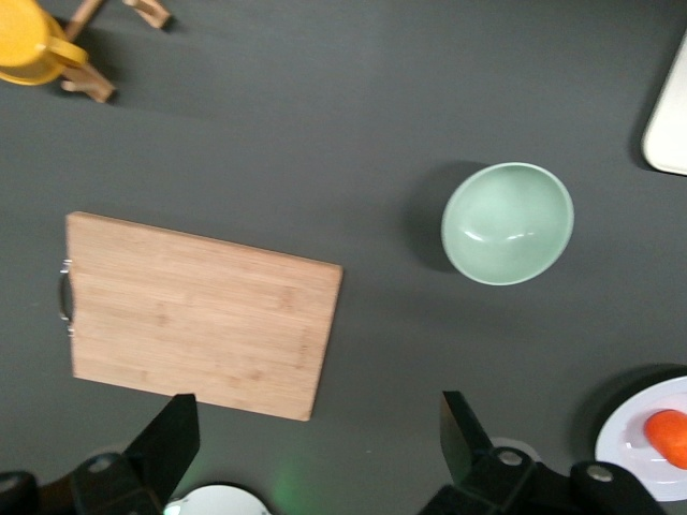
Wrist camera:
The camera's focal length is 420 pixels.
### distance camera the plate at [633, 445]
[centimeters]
~58.0 centimeters.

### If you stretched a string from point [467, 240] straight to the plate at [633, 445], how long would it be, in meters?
~0.401 meters.

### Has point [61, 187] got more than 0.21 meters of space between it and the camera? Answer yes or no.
Yes.

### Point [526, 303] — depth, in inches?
~20.7 inches.

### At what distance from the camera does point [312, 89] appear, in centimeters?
~44.4 centimeters.

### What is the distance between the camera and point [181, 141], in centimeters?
~46.6 centimeters.

